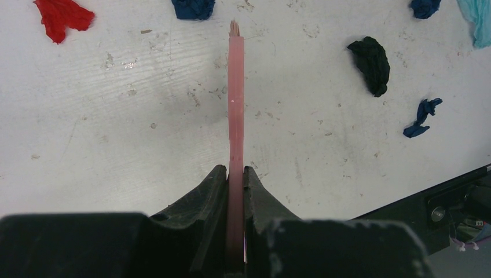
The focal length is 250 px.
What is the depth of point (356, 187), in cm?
40.5
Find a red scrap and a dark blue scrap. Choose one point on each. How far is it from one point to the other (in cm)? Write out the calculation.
Red scrap: pixel (63, 14), depth ≈ 26.1 cm
Dark blue scrap: pixel (414, 130), depth ≈ 39.6 cm
Gap in the image plane ≈ 47.7 cm
Depth gap = 39.6 - 26.1 = 13.5 cm
Distance = √(gap in the image plane² + depth gap²) = √(47.7² + 13.5²) = 49.6 cm
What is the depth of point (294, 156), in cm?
36.6
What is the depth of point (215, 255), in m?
0.079
